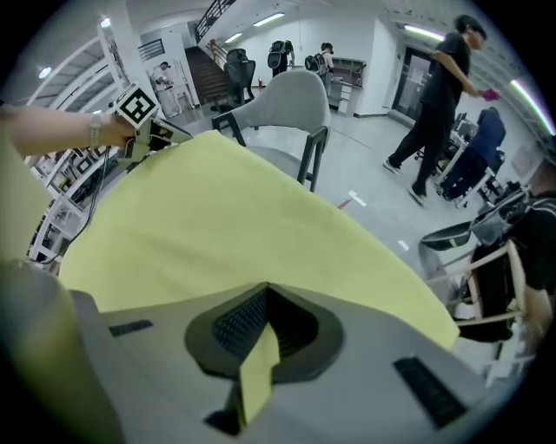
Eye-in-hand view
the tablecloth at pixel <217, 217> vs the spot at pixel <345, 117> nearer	the tablecloth at pixel <217, 217>
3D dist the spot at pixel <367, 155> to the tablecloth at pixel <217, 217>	192.3 cm
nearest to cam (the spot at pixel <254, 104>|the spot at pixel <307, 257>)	the spot at pixel <307, 257>
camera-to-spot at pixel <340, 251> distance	11.8 cm
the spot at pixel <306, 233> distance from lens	13.1 cm
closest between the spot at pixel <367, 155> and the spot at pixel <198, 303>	the spot at pixel <198, 303>
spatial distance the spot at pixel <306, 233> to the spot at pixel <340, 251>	3.8 cm
